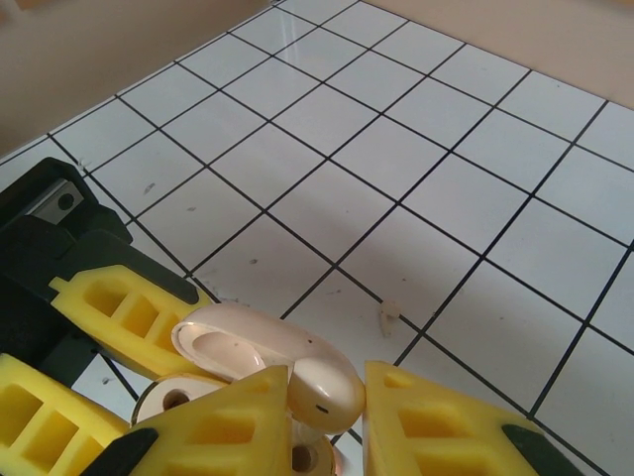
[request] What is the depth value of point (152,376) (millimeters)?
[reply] 117 millimeters
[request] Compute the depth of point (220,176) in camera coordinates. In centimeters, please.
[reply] 44.7 centimeters
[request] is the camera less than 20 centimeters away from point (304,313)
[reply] no
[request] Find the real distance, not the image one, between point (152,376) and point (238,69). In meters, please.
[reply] 0.527 meters
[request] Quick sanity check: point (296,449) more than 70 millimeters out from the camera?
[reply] yes
